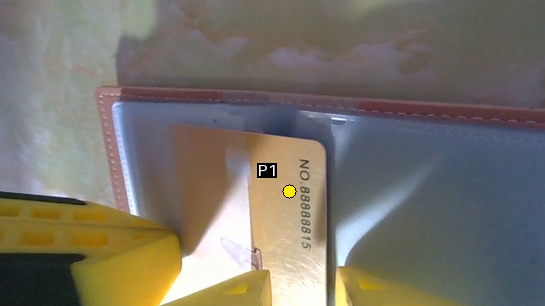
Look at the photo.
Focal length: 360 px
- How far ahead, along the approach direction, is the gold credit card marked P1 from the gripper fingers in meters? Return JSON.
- {"answer_m": 0.015}
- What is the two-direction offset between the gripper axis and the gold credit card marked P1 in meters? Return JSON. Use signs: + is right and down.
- {"right_m": -0.004, "down_m": -0.020}
